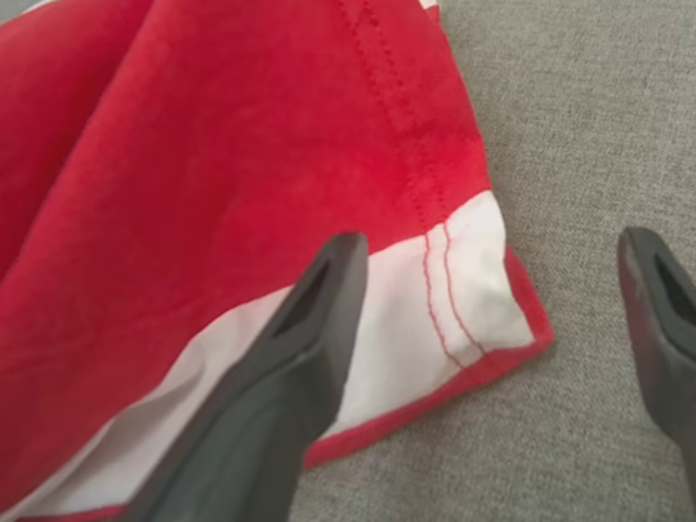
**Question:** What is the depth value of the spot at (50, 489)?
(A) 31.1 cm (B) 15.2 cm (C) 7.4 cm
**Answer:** (B) 15.2 cm

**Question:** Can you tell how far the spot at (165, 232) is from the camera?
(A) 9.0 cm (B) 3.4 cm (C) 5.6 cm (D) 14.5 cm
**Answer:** (D) 14.5 cm

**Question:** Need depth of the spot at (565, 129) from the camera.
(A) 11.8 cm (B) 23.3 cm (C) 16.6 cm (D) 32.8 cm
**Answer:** (C) 16.6 cm

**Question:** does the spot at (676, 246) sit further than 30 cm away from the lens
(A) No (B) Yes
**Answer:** (A) No

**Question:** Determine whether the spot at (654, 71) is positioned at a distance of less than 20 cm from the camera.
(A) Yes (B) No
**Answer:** (A) Yes

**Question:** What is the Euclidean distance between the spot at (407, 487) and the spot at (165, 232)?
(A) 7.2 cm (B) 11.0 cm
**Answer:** (A) 7.2 cm

